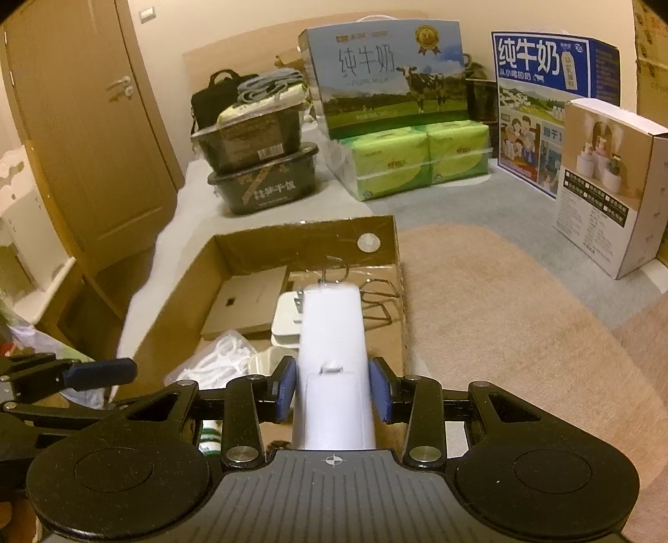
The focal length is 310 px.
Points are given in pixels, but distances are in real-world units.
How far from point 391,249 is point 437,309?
0.086 meters

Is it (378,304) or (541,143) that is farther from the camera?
(541,143)

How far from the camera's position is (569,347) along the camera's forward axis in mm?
220

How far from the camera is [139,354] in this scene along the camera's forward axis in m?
0.221

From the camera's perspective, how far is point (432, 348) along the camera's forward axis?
0.257 meters

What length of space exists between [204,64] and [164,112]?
12.99 inches

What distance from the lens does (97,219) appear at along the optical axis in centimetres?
147.2

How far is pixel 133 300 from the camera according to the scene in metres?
0.416

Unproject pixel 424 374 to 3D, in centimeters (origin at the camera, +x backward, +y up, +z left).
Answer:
(-24.0, -7.0, -7.5)

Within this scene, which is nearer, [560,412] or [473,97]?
[560,412]

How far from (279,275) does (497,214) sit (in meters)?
0.313

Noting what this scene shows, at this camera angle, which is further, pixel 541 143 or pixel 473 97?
pixel 473 97

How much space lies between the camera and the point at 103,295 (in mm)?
1047

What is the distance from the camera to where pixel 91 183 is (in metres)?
1.335

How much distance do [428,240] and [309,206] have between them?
22.6 centimetres

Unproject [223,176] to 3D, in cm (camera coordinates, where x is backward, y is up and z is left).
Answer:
(-49.6, 19.5, 19.1)

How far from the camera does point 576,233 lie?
307 mm
